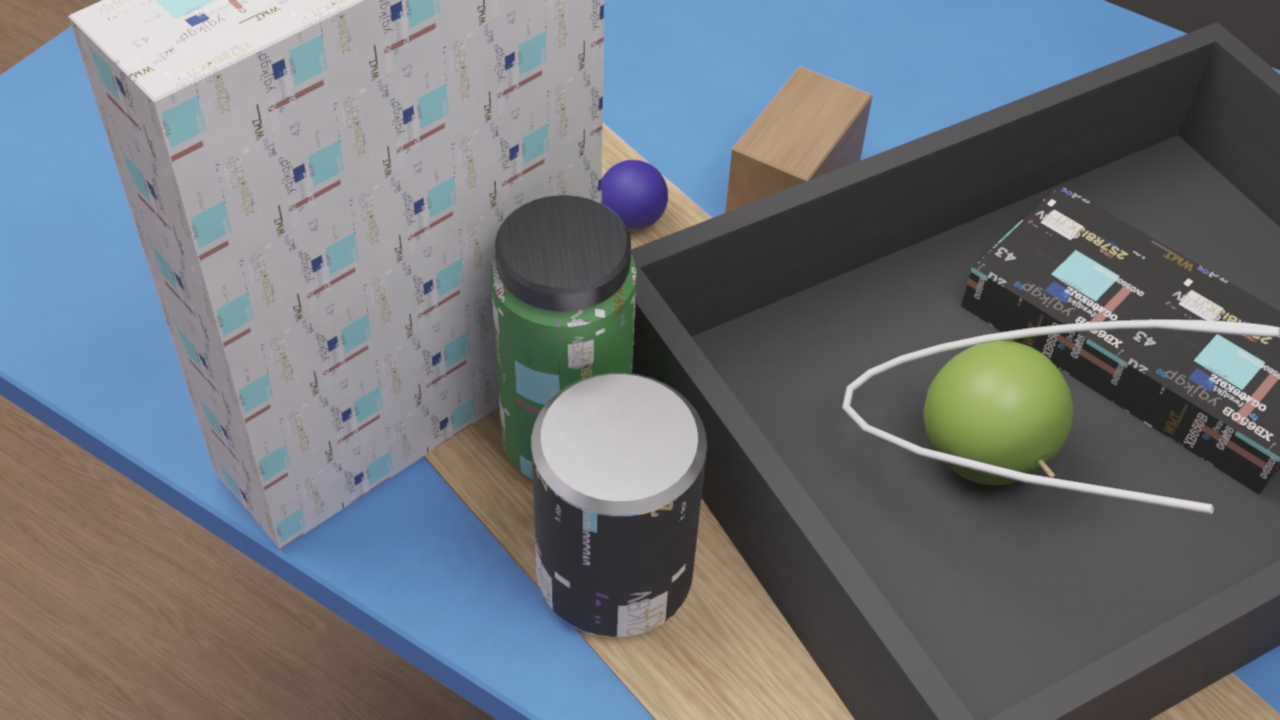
Let me check the distance from the spot at pixel <755, 667> to the ball at <635, 193>. Answer: 10.9 inches.
Work out how far the jar at <558, 307> is from the camera's viewpoint. Answer: 26.0 inches.
Which of these is closer to the viewer: the spot at pixel <1031, 479> or the ball at <635, 193>? Answer: The spot at pixel <1031, 479>.
